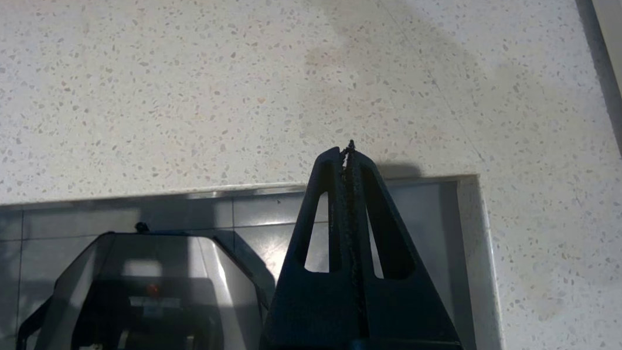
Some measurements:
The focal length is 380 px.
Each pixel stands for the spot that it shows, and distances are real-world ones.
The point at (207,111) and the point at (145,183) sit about 6.3 centimeters from each other.
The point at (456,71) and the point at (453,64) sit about 0.6 centimeters from each other.
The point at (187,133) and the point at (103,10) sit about 11.6 centimeters from each other.
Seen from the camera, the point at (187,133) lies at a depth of 25.3 centimeters.
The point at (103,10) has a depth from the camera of 27.2 centimeters.
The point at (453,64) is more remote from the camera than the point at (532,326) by 3.5 centimeters.
